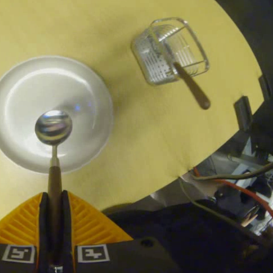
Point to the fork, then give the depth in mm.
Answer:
(192, 85), 224 mm

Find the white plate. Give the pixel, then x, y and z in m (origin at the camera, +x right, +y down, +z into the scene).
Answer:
(26, 86), at (-0.176, -0.097, 0.255)

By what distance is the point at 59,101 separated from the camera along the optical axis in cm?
27.9

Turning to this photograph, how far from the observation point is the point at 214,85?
1.227 feet

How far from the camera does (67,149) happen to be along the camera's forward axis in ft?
0.971

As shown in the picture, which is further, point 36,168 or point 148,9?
point 148,9

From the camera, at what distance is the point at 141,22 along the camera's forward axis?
12.41 inches

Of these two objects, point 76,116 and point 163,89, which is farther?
point 163,89

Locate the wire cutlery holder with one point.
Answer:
(170,51)

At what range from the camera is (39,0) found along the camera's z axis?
24.5 centimetres

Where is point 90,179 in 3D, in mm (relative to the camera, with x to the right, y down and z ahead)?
(-80, 93, 327)

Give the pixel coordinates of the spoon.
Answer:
[53, 142]

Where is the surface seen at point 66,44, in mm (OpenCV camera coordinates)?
(-111, -193, 278)

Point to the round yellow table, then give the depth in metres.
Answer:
(99, 13), 0.289 metres

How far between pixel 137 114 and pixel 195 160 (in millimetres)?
170

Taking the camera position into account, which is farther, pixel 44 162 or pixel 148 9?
pixel 148 9

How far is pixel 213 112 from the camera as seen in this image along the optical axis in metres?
0.379

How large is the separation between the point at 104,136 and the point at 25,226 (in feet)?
0.728

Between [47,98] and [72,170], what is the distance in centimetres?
14.3

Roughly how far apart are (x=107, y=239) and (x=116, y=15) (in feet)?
1.308

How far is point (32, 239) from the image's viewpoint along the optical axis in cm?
6.9

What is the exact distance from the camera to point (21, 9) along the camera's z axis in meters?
0.235
